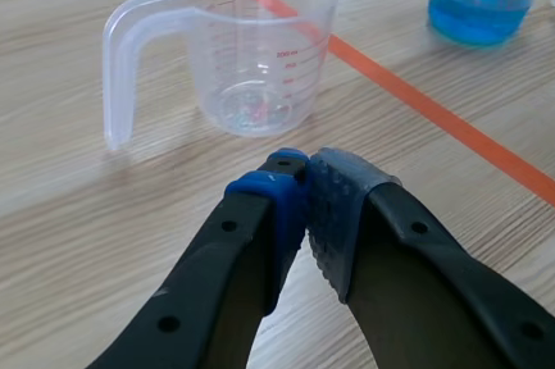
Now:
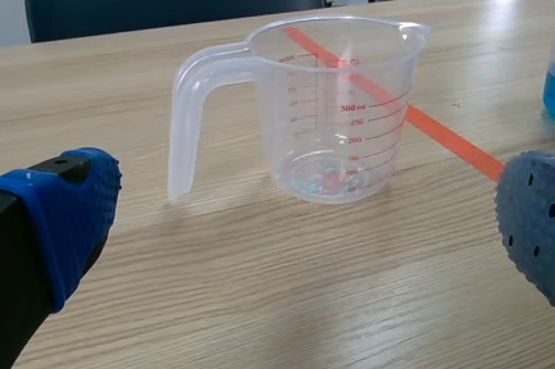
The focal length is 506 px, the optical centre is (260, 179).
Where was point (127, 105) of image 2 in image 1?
[25, 42]
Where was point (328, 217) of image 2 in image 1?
[263, 149]
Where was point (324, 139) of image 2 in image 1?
[252, 78]
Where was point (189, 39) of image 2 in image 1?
out of view
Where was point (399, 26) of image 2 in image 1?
out of view
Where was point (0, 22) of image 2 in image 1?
out of view
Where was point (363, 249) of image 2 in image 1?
hidden
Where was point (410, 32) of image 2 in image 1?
out of view
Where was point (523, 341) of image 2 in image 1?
hidden
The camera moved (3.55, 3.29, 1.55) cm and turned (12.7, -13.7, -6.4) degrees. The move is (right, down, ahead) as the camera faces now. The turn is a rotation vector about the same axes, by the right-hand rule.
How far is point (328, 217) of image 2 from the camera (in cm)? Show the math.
Match in image 1: (263, 149)
Lens distortion: small
With the camera's turn undone = (263, 149) rotated by (-12.7, 13.7, 6.4) degrees = (385, 271)
Parallax in x = 385 - 328 = 57 px
Pixels from centre = 385 - 260 = 125 px
Depth = (focal length × move right - pixels from centre × move ahead) / parallax = (506 × 3.55 - 125 × 1.55) / 57 = (1796.3 - 193.75) / 57 = 1602.55 / 57 = 28.1 cm
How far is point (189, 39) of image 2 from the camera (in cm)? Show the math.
Match in image 1: out of view, so can't triangulate
Depth by eye ≈ 58.3 cm
